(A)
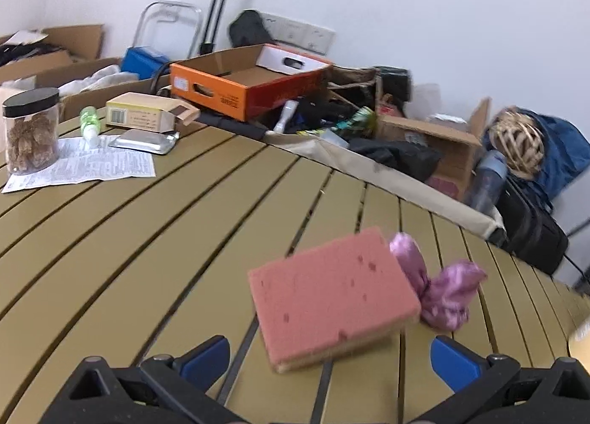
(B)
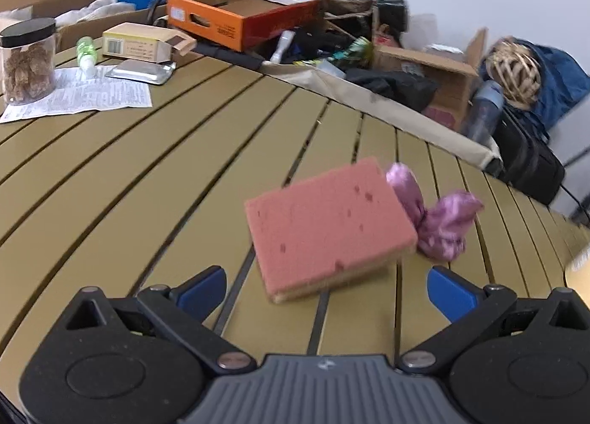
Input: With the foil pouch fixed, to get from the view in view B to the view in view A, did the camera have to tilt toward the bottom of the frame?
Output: No
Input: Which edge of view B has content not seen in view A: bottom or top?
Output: Bottom
